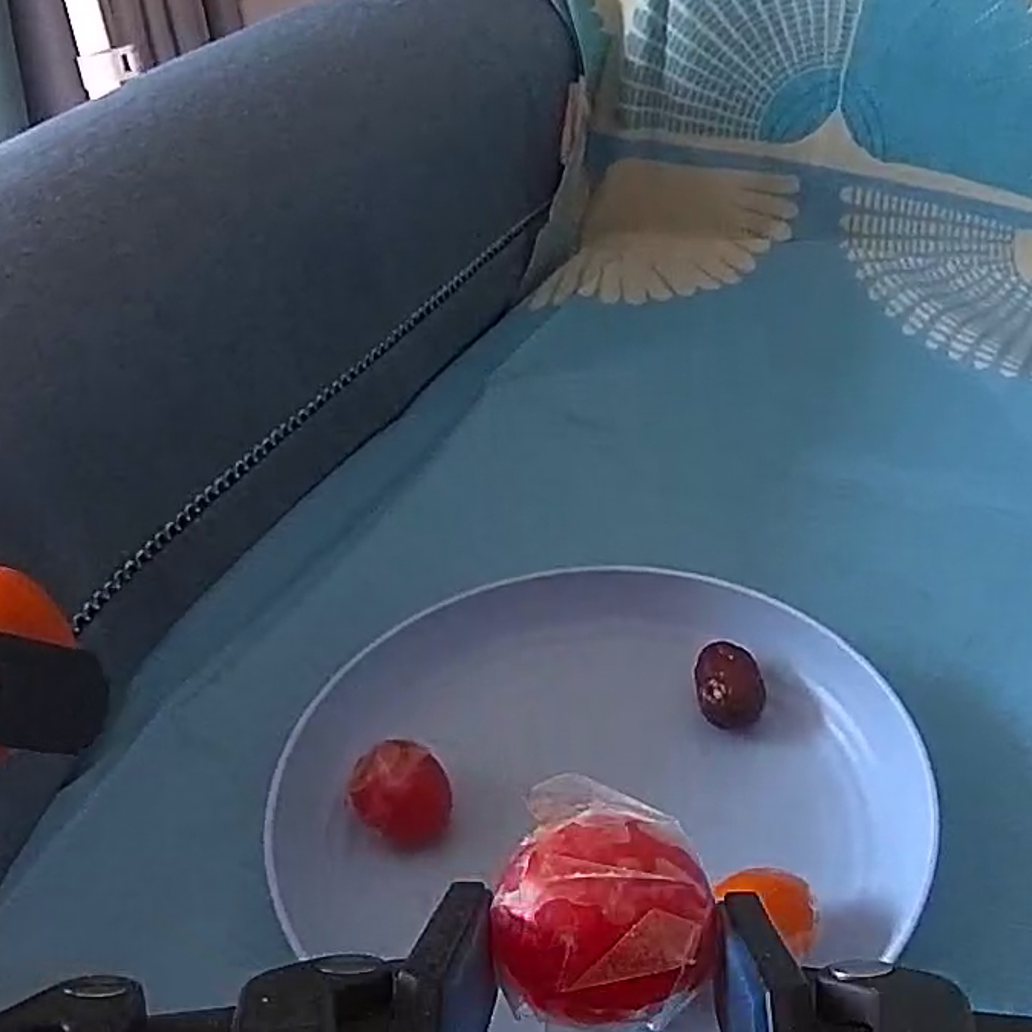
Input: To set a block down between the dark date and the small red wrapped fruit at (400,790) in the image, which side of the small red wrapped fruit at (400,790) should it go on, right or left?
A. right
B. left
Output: A
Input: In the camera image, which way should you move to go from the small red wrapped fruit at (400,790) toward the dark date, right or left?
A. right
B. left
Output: A
